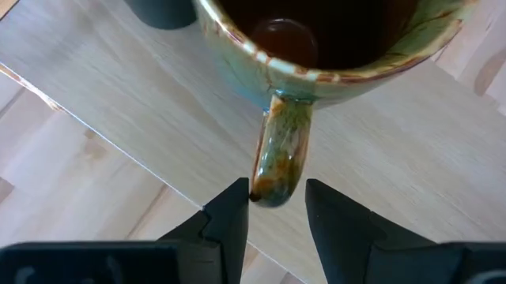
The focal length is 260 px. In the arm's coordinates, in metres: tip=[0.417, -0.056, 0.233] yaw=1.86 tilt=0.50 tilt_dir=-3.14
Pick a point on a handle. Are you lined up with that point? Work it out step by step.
Handle: pixel (278, 170)
Going straight down, the gripper lands at: (249, 183)
Error right in the image ≈ -0.004 m
Error up in the image ≈ 0.007 m
Image right, in the arm's axes = (cos(yaw), sin(yaw)) = (cos(1.86), sin(1.86)) = (-0.285, 0.958)
Image up, in the arm's axes = (-sin(yaw), cos(yaw)) = (-0.958, -0.285)
Move = error right · image right + error up · image up = -0.004 · (-0.285, 0.958) + 0.007 · (-0.958, -0.285) = (-0.006, -0.006) m
Target = tip + move = (0.417, -0.056) + (-0.006, -0.006) = (0.411, -0.062) m
Length of the move = √((-0.006)² + (-0.006)²) = 0.008 m
Lined up (within 0.02 m)? 0.008 < 0.02, so yes
